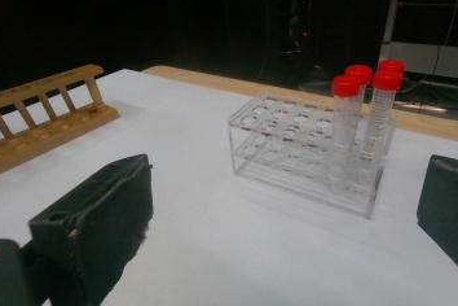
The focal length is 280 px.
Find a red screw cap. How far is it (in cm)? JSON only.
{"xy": [386, 81], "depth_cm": 22.1}
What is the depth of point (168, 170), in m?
0.34
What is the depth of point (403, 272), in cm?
22.0
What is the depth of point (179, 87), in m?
0.56
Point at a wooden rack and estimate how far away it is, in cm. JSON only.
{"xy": [22, 145], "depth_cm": 38.7}
